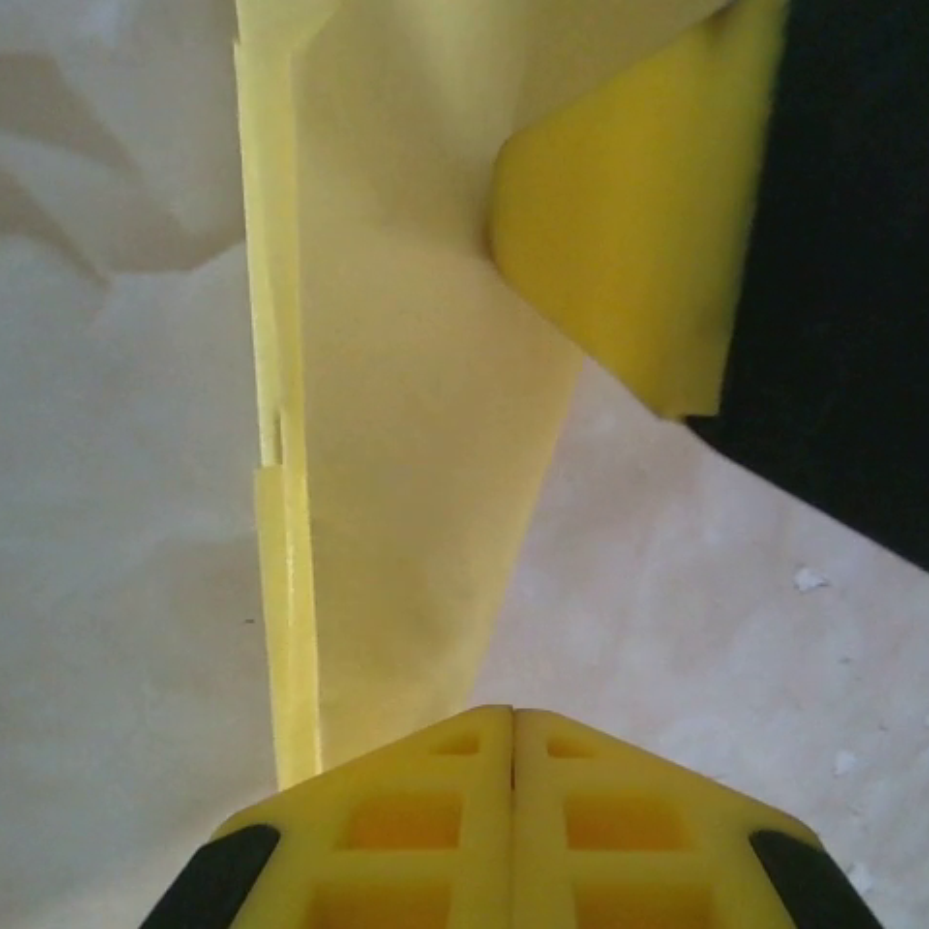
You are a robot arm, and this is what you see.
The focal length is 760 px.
For the arm to point straight at the paper @ x=386, y=444, its up/down shift in the gripper's own frame is 33 mm up.
Counting only the direction the gripper points, the paper @ x=386, y=444 is ahead of the jaw tips by 17 mm.
To center on the paper @ x=386, y=444, the arm must translate left.
